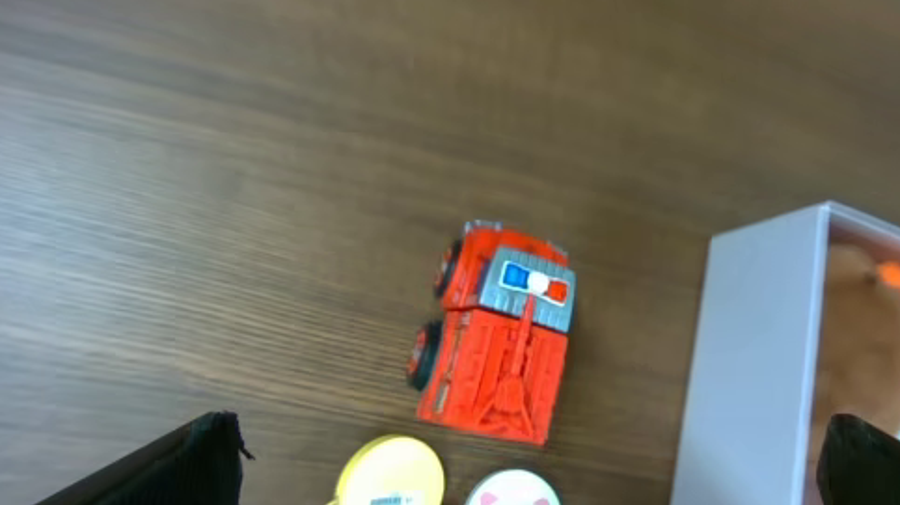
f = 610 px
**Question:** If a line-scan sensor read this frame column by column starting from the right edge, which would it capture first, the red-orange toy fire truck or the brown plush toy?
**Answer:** the brown plush toy

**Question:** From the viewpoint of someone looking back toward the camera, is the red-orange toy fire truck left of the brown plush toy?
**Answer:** no

